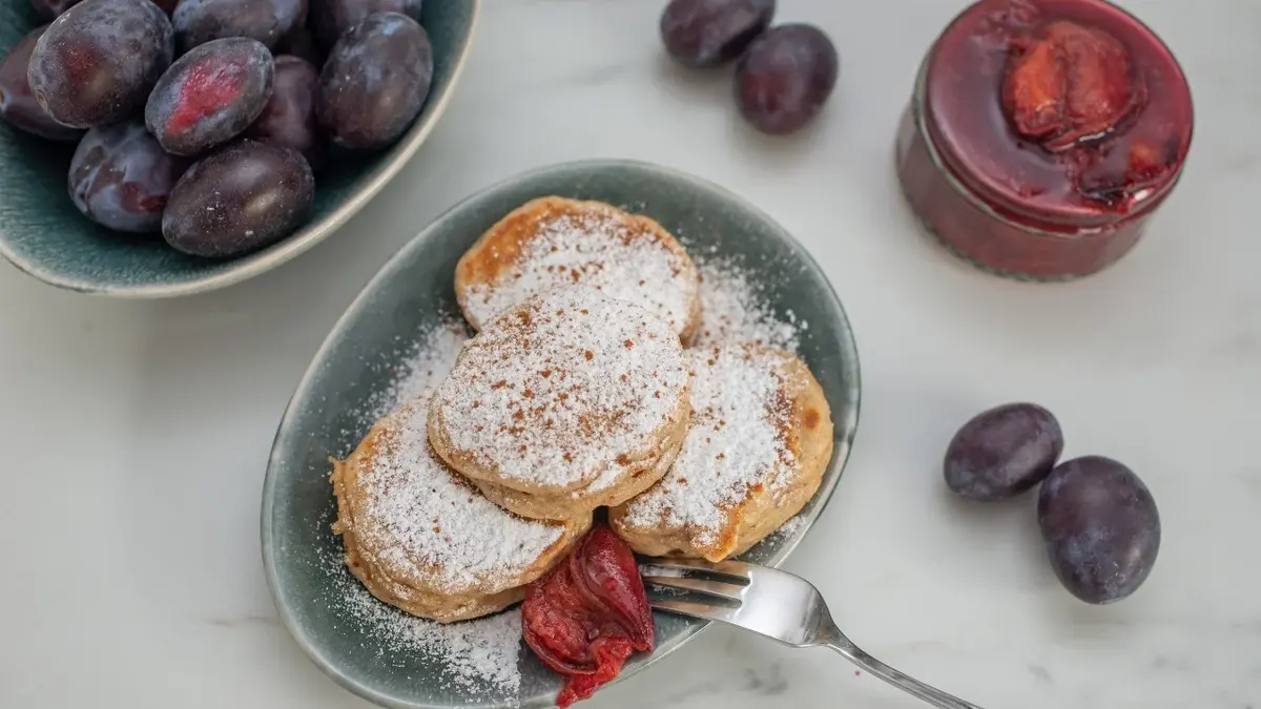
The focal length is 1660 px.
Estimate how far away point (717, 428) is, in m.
0.527
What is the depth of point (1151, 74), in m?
0.556
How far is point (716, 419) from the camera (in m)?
0.528
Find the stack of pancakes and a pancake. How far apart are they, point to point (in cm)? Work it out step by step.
Stack of pancakes: pixel (578, 420), depth ≈ 50.8 cm
Pancake: pixel (435, 528), depth ≈ 51.7 cm
Offset across the image ≈ 5.6 cm
Depth offset = 51.7 - 50.8 = 0.9 cm
Total distance = sqrt(offset across the image^2 + depth offset^2) = sqrt(5.6^2 + 0.9^2) = 5.7 cm
